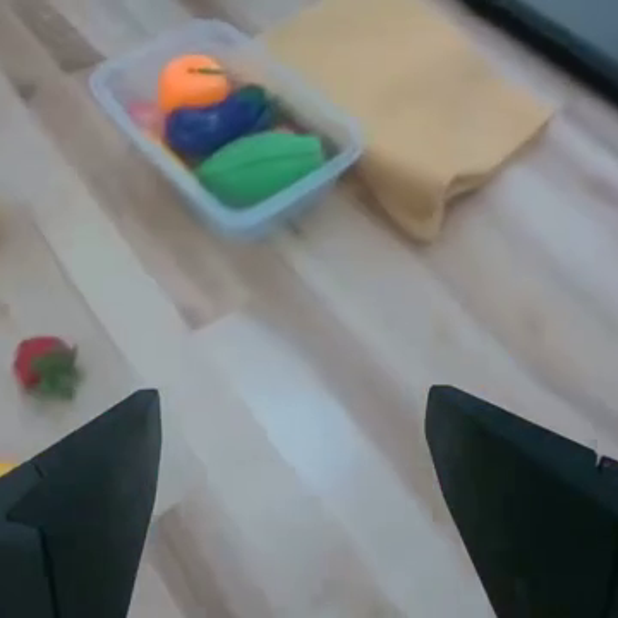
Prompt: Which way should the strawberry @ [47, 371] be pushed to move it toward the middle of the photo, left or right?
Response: right

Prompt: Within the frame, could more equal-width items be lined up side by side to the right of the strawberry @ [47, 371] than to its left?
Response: yes

